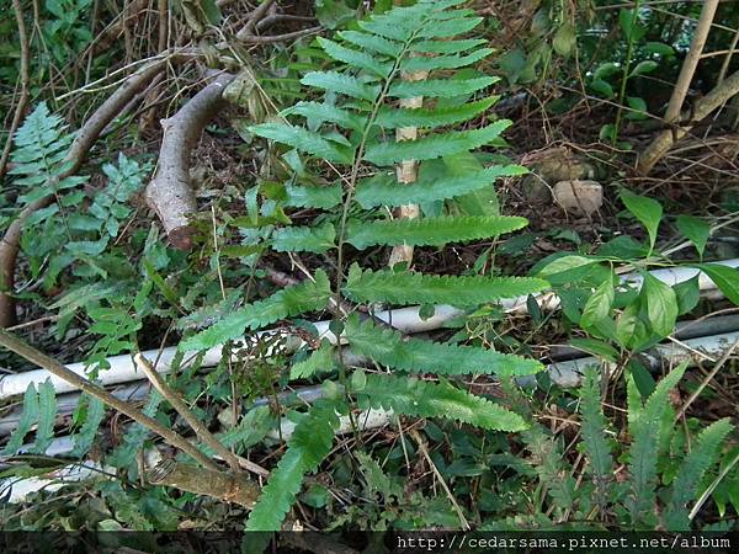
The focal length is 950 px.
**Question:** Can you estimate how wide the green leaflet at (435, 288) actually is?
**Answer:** 0.019 m.

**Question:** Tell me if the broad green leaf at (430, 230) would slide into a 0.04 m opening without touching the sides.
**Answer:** Yep.

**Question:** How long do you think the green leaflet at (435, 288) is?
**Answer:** 0.140 m.

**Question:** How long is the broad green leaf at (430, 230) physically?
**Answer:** 0.127 m.

